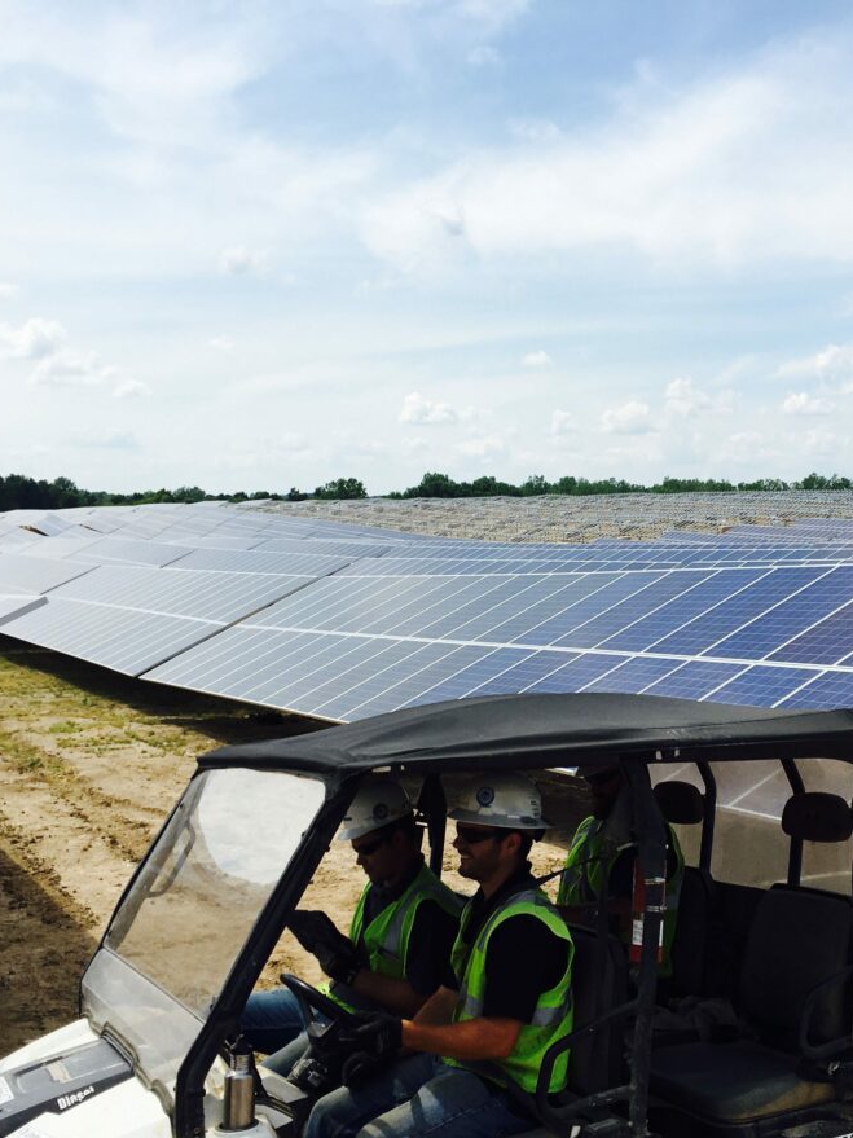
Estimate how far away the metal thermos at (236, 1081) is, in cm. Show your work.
Edge pixels: (240, 1041), (235, 1131)
Physical span across the view ≈ 23.5 cm
Span in pixels = √((240 − 235)² + (1131 − 1041)²) = 90 px
Focal length ≈ 1360 px
Distance from the camera = focal length × physical span ÷ span in pixels = 1360 × 23.5 ÷ 90 = 355.1 cm
